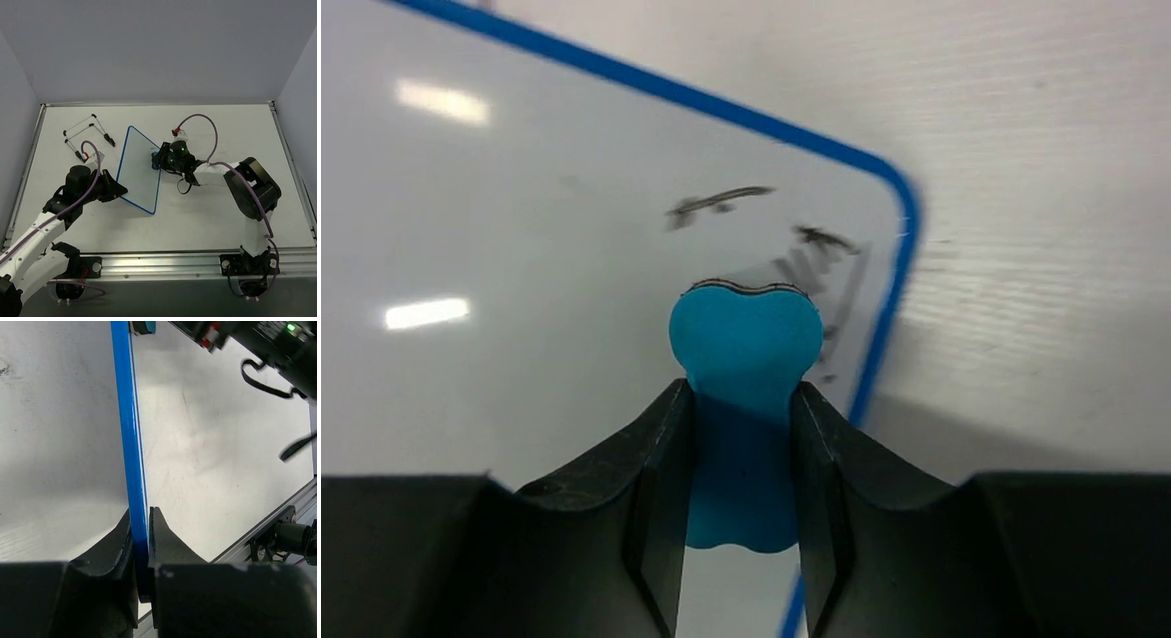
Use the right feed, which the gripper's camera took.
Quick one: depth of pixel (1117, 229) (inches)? Roughly 5.3 in from the viewpoint.
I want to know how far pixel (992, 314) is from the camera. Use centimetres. 14.9 cm, roughly.
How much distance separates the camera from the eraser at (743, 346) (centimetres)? Maybe 12.7 cm.
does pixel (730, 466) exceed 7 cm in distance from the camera Yes.
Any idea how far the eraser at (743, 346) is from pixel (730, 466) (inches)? It's about 1.3 in.
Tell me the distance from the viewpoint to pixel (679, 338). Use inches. Roughly 5.0 in.
